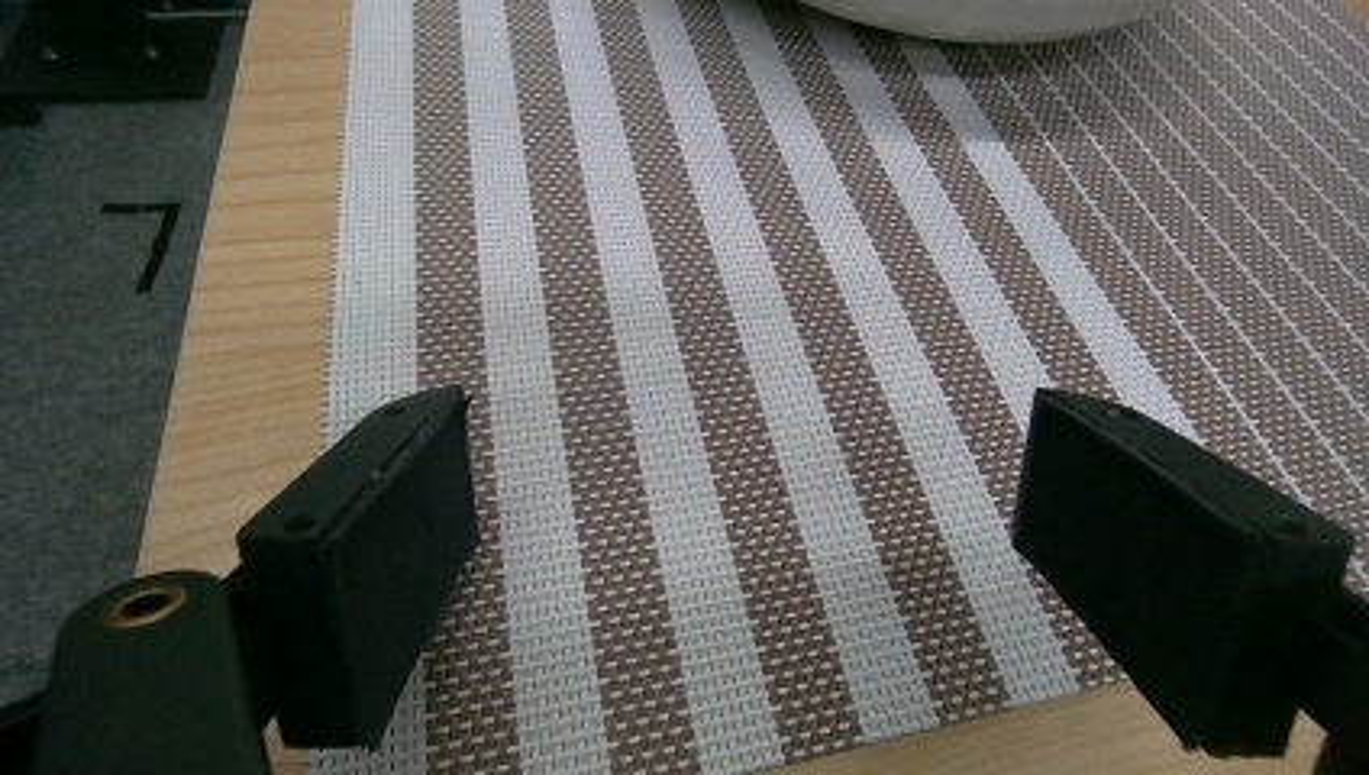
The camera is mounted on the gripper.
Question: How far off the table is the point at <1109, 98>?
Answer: 0.0 inches

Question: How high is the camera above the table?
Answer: 4.0 inches

